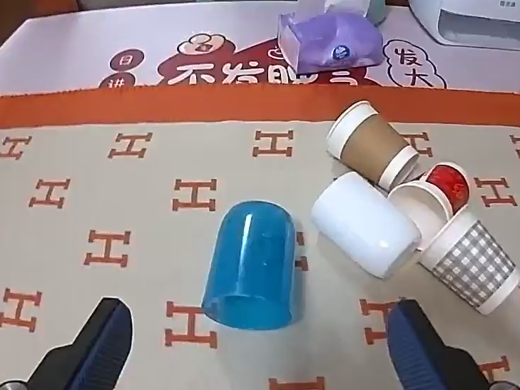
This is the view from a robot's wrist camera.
In real life, the blue translucent cup at (255, 253) is about 11.5 centimeters long.
The breadth of the blue translucent cup at (255, 253) is about 7.1 centimeters.
The physical width of the white cup at (353, 214) comes out to 6.2 centimeters.
The blue translucent cup at (255, 253) appears at a camera distance of 36.7 centimeters.
The real-world length of the white cup at (353, 214) comes to approximately 10.2 centimeters.
From the viewpoint of this photo, the white cup at (353, 214) is 39.8 centimeters away.
